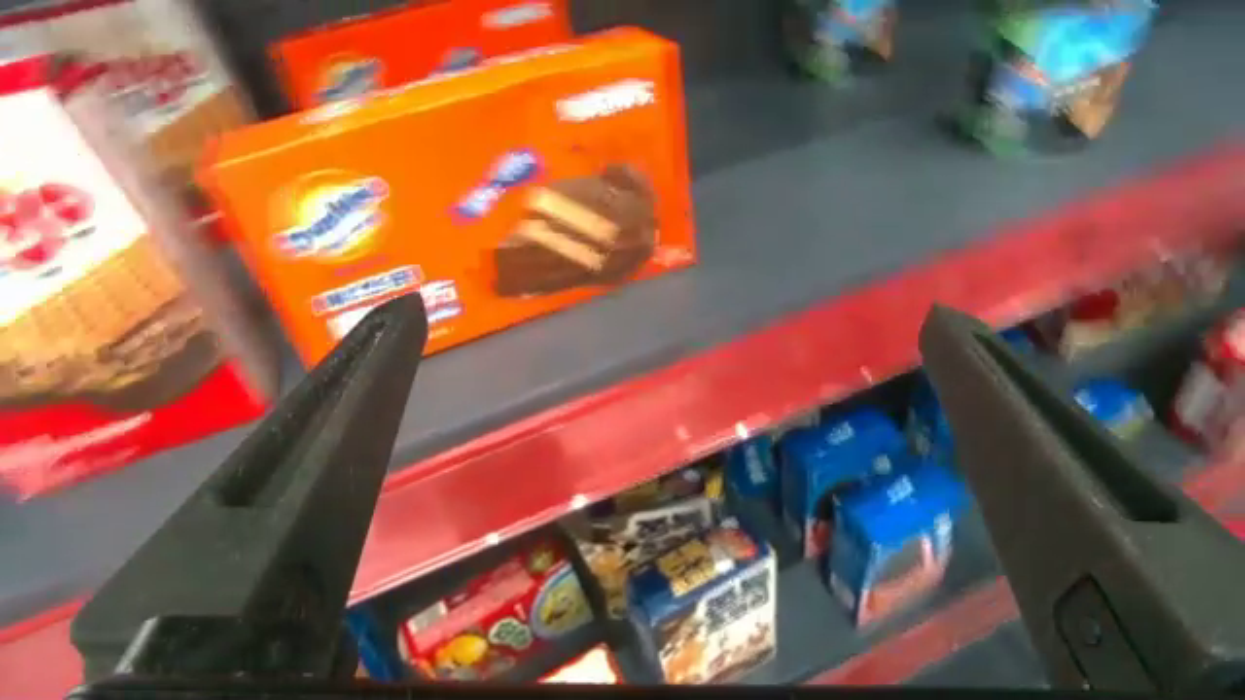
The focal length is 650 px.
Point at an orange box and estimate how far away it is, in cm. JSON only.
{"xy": [481, 187], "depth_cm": 23.0}
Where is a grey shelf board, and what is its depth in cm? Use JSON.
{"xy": [841, 193], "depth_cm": 33.5}
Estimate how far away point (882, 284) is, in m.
0.276
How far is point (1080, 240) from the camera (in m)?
0.314
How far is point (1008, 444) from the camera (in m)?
0.097
